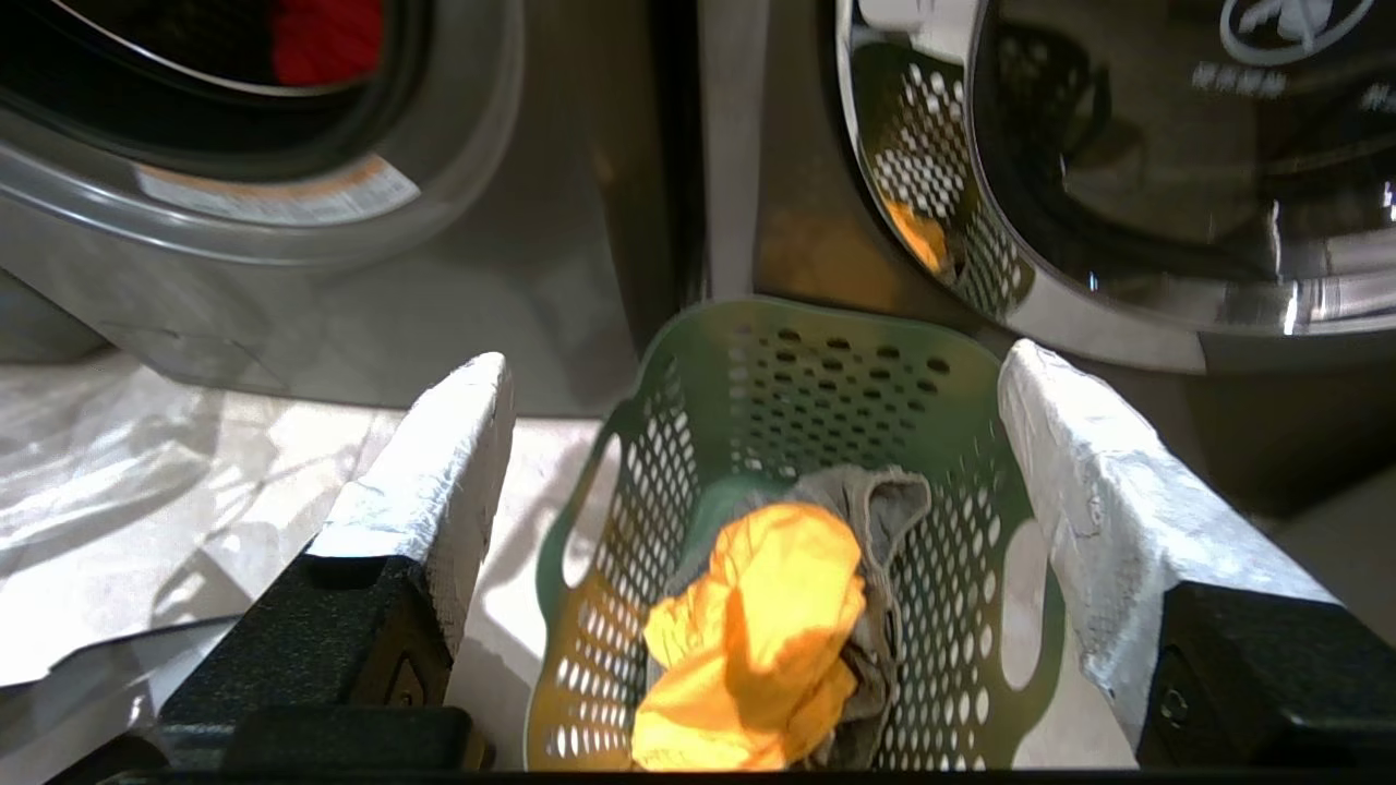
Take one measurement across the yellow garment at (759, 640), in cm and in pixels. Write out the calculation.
Actual size ~ 17.8 cm
Endpoints: (644, 628), (839, 649)
Apparent size = sqrt((839 - 644)**2 + (649 - 628)**2) = 196 px
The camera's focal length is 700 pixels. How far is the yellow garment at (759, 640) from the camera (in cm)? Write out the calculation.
Depth = focal length * actual size / apparent size = 700 * 17.8 / 196 = 63.6 cm
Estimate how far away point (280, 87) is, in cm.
63.7
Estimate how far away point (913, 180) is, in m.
0.440
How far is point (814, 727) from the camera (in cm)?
63.7
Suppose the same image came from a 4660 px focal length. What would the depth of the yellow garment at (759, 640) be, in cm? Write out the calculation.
Depth = focal length * actual size / apparent size = 4660 * 17.8 / 196 = 423.2 cm
